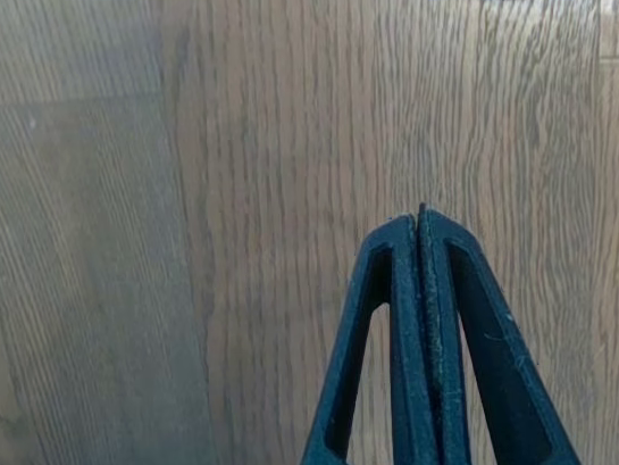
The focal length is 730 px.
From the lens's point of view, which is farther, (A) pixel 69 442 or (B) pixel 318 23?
(A) pixel 69 442

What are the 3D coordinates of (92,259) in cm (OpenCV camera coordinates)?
(-13.7, 1.7, 47.1)

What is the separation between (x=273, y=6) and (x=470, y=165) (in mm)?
147

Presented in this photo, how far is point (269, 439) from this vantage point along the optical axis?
0.497 m

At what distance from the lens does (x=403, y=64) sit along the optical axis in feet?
1.394

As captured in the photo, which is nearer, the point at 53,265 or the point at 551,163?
the point at 551,163

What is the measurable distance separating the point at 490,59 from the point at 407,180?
3.32 inches

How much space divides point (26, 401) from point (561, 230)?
0.371 metres

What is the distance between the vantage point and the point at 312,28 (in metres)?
0.424

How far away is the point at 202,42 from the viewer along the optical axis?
430mm

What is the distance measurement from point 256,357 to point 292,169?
127 mm

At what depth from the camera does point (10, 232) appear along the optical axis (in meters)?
0.471

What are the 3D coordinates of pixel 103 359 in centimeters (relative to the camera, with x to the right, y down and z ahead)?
(-13.6, 8.4, 49.0)

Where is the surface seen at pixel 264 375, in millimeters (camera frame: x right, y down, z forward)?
(-31, 94, 485)

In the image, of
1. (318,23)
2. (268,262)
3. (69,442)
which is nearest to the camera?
(318,23)

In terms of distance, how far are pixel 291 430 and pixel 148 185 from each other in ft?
0.614

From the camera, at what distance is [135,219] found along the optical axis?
0.462m

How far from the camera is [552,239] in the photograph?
447 millimetres

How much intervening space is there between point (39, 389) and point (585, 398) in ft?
1.202

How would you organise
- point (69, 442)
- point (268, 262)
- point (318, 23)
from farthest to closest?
1. point (69, 442)
2. point (268, 262)
3. point (318, 23)

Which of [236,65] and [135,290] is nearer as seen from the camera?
[236,65]

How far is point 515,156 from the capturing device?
43.5 cm

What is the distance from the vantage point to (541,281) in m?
0.454
